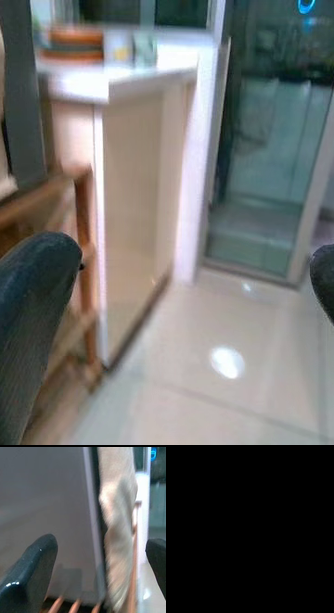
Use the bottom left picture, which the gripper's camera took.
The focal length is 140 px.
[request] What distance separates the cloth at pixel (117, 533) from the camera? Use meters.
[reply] The camera is 0.227m from the cloth at pixel (117, 533).
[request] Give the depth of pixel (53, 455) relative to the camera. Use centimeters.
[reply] 19.7cm.
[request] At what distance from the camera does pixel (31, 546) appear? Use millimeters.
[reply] Close to 78mm.
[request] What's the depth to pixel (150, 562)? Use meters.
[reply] Pixel (150, 562) sits about 0.092m away.
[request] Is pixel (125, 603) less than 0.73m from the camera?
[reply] yes
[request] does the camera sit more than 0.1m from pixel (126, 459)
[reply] yes
